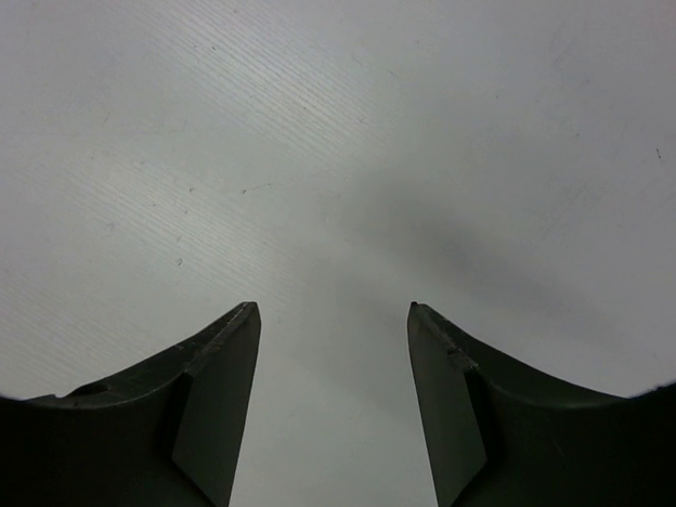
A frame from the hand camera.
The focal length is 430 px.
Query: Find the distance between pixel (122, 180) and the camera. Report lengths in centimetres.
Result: About 28.3cm.
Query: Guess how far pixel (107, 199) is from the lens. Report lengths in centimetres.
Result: It's about 28.5cm away.
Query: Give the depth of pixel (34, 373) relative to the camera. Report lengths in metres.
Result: Roughly 0.314m from the viewpoint.
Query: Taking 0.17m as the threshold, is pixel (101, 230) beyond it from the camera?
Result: yep
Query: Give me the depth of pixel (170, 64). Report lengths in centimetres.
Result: It's about 26.7cm away.
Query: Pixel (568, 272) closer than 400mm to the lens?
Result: yep
